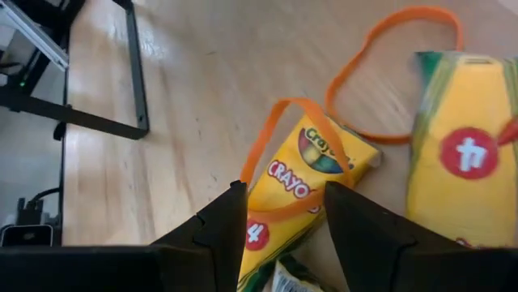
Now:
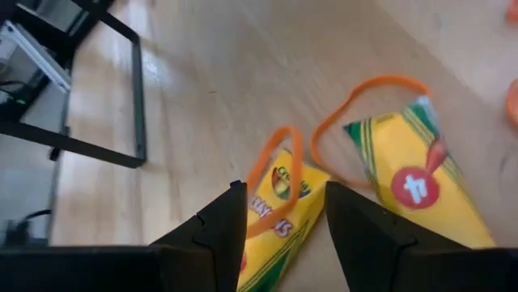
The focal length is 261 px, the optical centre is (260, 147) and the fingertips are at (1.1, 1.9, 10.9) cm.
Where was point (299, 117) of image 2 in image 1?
[310, 70]
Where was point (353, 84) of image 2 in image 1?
[371, 26]
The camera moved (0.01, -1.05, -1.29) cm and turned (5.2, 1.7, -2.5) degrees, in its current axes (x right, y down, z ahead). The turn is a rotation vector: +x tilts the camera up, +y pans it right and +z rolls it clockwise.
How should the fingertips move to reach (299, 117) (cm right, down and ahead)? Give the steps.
Match in image 1: (310, 70)
Lens distortion: small
Without the rotation = (310, 70) rotated by (-5.2, -1.7, 2.5) degrees = (304, 97)
Shift in y = 97 − 117 = -20 px
Pixels from centre = 97 − 147 = -50 px
Depth = (focal length × move down − pixels from centre × move ahead) / shift = (261 × (-1.05) − (-50) × (-1.29)) / (-20) = (-274.05 − 64.5) / (-20) = -338.55 / (-20) = 16.9 cm
Right of the camera = (x − centre x) × depth / focal length = (299 − 260) × 16.9 / 261 = 2.5 cm
Down from the camera = (y − centre y) × depth / focal length = (117 − 147) × 16.9 / 261 = -1.9 cm
Offset = (right, down, depth) − fingertips = (2.5, -1.9, 16.9) − (1.1, 1.9, 10.9) = (1.4, -3.8, 6.0) cm
Between the fingers? no
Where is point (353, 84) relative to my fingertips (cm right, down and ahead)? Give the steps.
Match in image 1: (371, 26)
Lens distortion: small
Without the rotation = (371, 26) rotated by (-5.2, -1.7, 2.5) degrees = (363, 59)
Shift in y = 59 − 84 = -25 px
Pixels from centre = 59 − 147 = -88 px
Depth = (focal length × move down − pixels from centre × move ahead) / shift = (261 × (-1.05) − (-88) × (-1.29)) / (-25) = (-274.05 − 113.52) / (-25) = -387.57 / (-25) = 15.5 cm
Right of the camera = (x − centre x) × depth / focal length = (353 − 260) × 15.5 / 261 = 5.5 cm
Down from the camera = (y − centre y) × depth / focal length = (84 − 147) × 15.5 / 261 = -3.7 cm
Offset = (right, down, depth) − fingertips = (5.5, -3.7, 15.5) − (1.1, 1.9, 10.9) = (4.4, -5.6, 4.6) cm
Between the fingers? no
